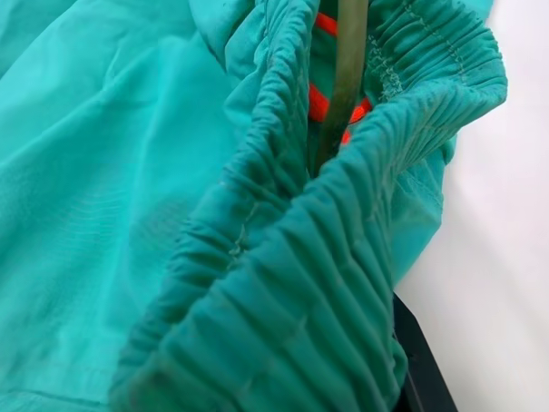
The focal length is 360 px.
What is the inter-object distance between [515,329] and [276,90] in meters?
0.148

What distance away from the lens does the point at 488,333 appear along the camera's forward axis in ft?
0.479

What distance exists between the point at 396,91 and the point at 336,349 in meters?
0.066

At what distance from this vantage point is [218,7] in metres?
0.109

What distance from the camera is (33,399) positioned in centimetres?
8.5

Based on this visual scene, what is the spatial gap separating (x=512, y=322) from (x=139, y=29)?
7.29 inches

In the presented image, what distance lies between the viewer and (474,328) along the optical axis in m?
0.146

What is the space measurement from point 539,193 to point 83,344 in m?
0.185

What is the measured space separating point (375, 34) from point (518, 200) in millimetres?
114

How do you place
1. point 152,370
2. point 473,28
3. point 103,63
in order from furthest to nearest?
point 103,63
point 473,28
point 152,370

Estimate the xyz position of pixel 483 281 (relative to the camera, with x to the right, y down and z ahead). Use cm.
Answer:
(8.8, 3.2, 15.0)

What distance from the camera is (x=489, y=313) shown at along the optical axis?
0.484ft

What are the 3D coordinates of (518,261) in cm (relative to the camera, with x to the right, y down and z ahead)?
(10.4, 2.4, 15.3)

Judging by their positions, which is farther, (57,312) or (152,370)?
(57,312)

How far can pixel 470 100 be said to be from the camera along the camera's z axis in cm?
6.9

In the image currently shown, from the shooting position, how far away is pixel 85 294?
0.302 ft

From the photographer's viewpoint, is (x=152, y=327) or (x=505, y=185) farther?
(x=505, y=185)

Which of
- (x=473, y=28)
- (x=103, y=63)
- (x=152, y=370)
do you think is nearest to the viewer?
(x=152, y=370)

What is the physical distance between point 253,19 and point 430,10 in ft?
0.149

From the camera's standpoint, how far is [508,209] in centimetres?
15.7

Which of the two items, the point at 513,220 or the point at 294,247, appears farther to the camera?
the point at 513,220

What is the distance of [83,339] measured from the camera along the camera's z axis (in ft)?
0.292

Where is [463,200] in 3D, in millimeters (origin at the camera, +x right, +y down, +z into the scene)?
(82, -3, 155)
